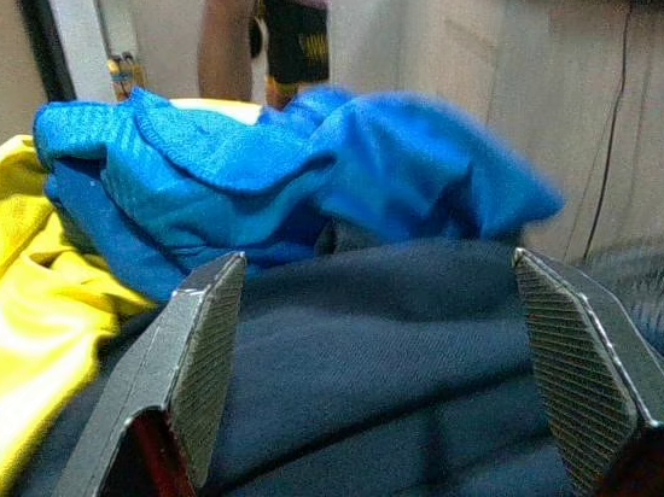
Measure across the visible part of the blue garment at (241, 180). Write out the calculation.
Actual size: about 25.2 cm
Edge pixels: (61, 209), (496, 141)
Size in pixels = sqrt((496 - 61)^2 + (209 - 141)^2) = 440 px
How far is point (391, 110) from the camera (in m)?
0.302
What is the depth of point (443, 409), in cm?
16.4
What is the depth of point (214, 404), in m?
0.084
